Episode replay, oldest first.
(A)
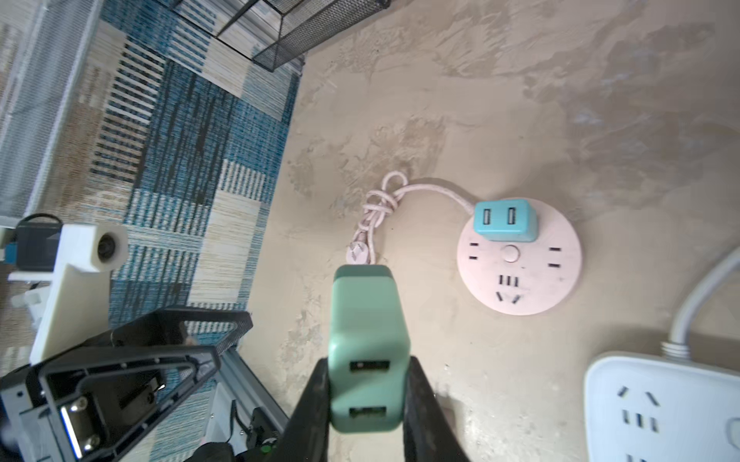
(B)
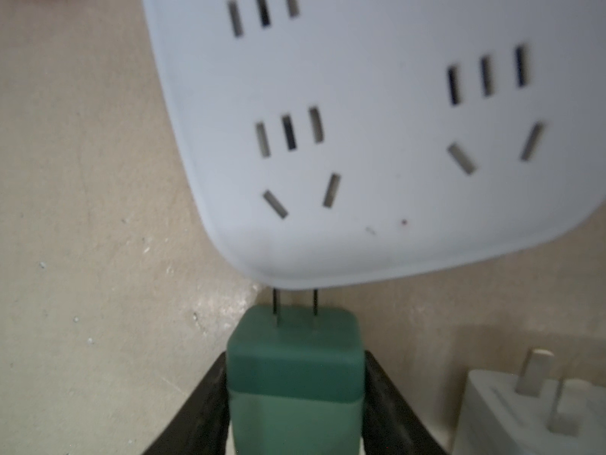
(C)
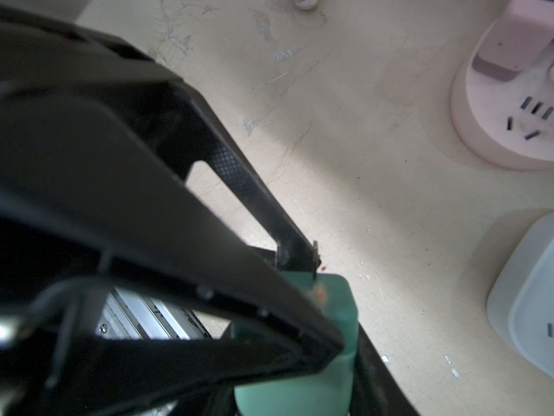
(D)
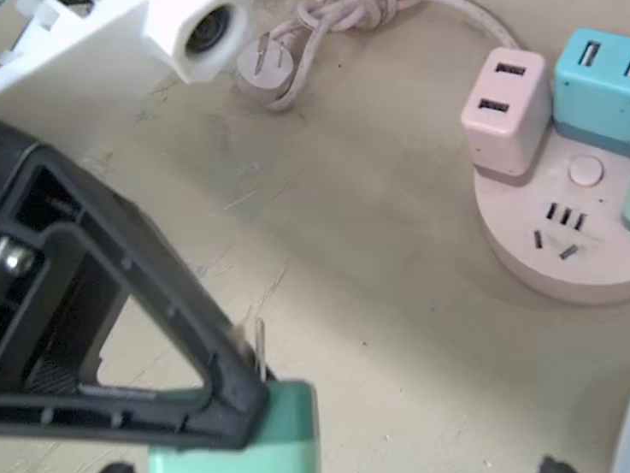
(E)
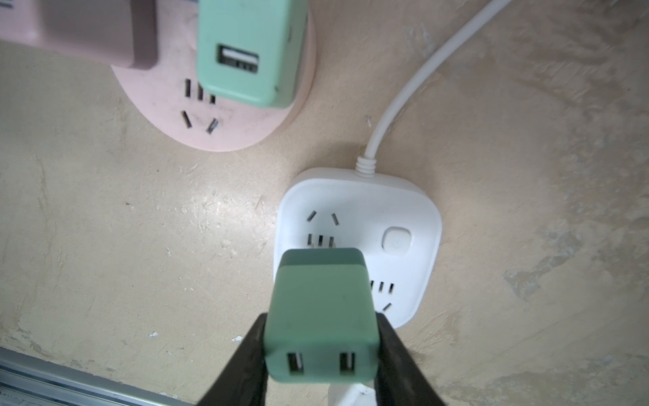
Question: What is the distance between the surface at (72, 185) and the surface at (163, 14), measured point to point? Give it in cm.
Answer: 14.5

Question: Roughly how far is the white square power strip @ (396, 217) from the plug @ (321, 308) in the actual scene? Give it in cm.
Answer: 6.8

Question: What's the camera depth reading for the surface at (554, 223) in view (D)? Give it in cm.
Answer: 25.5

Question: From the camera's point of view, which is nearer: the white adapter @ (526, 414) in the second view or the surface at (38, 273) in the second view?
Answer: white adapter @ (526, 414) in the second view

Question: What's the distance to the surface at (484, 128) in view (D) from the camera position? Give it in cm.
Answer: 23.4

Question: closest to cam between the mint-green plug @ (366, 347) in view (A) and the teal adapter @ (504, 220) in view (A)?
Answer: mint-green plug

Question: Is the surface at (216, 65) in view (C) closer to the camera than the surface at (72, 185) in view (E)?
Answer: No

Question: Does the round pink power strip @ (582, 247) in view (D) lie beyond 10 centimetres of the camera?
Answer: Yes

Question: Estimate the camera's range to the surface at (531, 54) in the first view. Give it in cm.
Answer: 28.5

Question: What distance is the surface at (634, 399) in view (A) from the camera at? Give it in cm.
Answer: 17.2

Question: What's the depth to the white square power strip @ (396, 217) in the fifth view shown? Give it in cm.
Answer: 12.8

